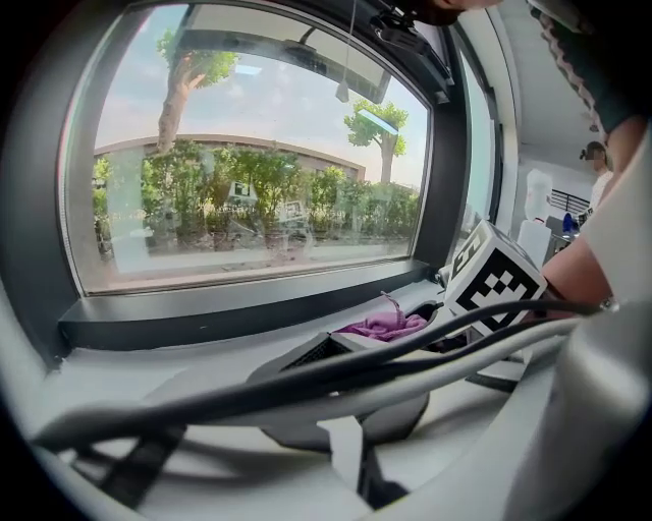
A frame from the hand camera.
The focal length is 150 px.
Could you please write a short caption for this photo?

A fisheye view of a windowsill with cables, a patterned cube and greenery outside.

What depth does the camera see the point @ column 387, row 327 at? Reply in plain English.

In camera coordinates, the point @ column 387, row 327 has a depth of 7.2 inches.

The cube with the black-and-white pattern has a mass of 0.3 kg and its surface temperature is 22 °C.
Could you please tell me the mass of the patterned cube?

Its mass is 0.3 kg.

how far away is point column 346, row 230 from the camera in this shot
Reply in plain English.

Point column 346, row 230 has a depth from the camera of 13.6 inches.

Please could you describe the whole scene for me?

A strongly curved fisheye view looks along a white surface next to a large window with a dark frame, through which bushes, two trees and a pale sky can be seen. Dark and light cables cross the foreground, near a purple item and a white cube with black-and-white markings. On the right, part of a person is close to the camera, and another person is in the room behind.

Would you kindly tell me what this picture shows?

It shows a wide-angle view of a white surface beside a dark-framed window, with cables in front, a purple item, a cube with a black-and-white pattern, and trees and bushes outside.

